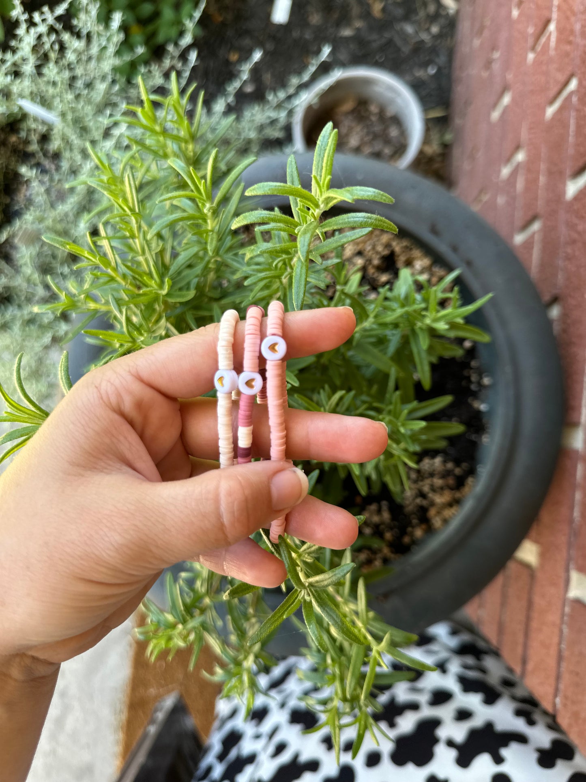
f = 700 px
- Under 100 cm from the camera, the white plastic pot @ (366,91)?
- Yes
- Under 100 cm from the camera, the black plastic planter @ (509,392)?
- Yes
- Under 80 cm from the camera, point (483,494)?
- Yes
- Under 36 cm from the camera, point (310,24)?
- No
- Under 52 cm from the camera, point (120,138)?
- No
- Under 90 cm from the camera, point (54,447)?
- Yes
